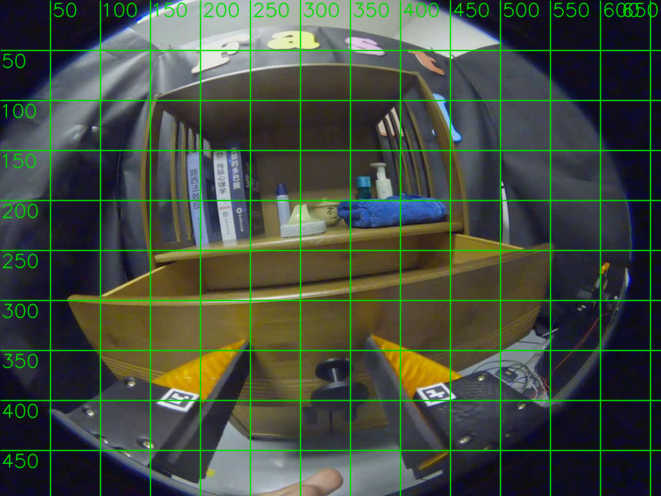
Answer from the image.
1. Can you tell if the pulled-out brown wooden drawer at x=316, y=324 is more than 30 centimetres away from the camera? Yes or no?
no
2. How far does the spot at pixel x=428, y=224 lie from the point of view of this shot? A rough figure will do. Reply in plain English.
The camera sees the spot at pixel x=428, y=224 at a depth of 38 centimetres.
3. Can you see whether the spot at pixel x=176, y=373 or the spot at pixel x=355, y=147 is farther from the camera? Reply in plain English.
Between the spot at pixel x=176, y=373 and the spot at pixel x=355, y=147, the greater distance from the camera belongs to the spot at pixel x=355, y=147.
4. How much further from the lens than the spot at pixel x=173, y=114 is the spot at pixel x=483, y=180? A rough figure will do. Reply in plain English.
In this image, the spot at pixel x=483, y=180 is behind the spot at pixel x=173, y=114 by roughly 45 centimetres.
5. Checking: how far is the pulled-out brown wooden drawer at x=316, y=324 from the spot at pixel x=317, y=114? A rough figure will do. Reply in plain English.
The distance of the pulled-out brown wooden drawer at x=316, y=324 from the spot at pixel x=317, y=114 is about 62 centimetres.
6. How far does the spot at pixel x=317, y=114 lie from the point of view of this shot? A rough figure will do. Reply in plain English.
The camera is separated from the spot at pixel x=317, y=114 by 52 centimetres.
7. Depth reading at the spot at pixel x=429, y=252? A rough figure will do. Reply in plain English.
From the lens, the spot at pixel x=429, y=252 is about 42 centimetres away.
